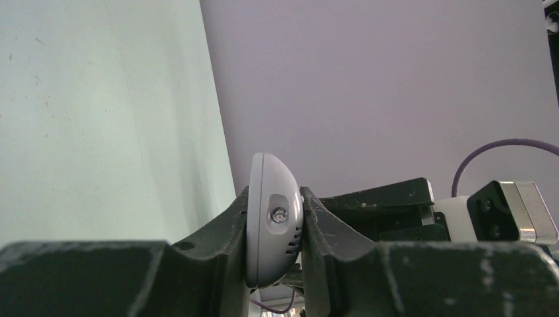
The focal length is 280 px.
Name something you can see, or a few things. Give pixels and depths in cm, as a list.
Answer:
- remote control [266,181]: 10.1 cm

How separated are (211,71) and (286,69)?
0.21m

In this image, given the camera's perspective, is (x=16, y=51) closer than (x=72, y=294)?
No

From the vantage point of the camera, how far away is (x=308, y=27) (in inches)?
31.80

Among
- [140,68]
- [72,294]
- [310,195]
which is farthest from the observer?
[140,68]

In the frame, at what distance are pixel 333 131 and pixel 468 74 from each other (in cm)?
40.0

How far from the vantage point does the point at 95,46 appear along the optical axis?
1.032 feet

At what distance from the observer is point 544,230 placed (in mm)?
167

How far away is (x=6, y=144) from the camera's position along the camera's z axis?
20.1cm

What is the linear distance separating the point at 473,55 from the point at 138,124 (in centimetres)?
85.6

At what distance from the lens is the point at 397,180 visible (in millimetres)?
800

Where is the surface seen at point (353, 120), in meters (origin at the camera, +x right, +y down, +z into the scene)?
(0.203, -0.109, 0.805)

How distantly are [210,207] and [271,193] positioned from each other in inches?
20.27

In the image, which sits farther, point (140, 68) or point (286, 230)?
point (140, 68)

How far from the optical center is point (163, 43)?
1.638 feet

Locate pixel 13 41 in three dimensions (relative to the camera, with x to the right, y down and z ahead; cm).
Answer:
(-21.1, -9.2, 22.1)

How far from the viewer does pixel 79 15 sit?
300mm

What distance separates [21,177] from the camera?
207 millimetres
